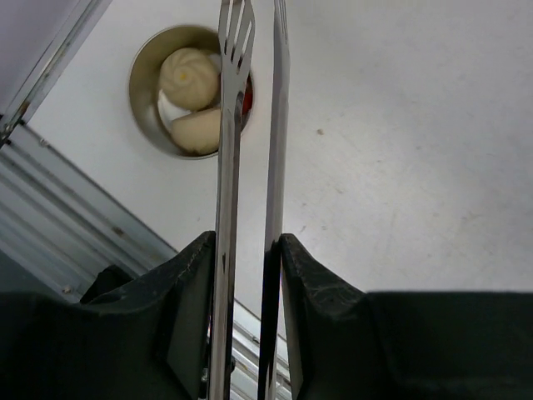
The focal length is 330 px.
5.1 inches: is the food seen at (x=189, y=74) wider than that? Write 1 for yes and 0 for no.
0

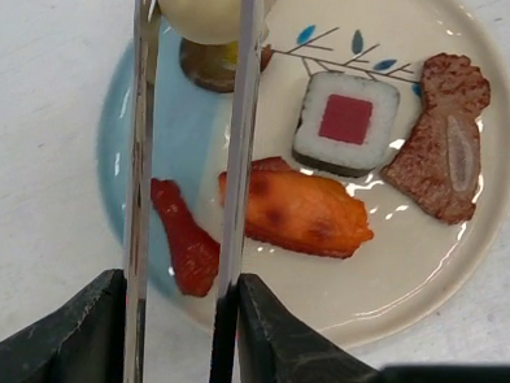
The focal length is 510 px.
3.1 inches: is the sushi roll seen at (x=348, y=112) wider than that? Write 1 for yes and 0 for no.
0

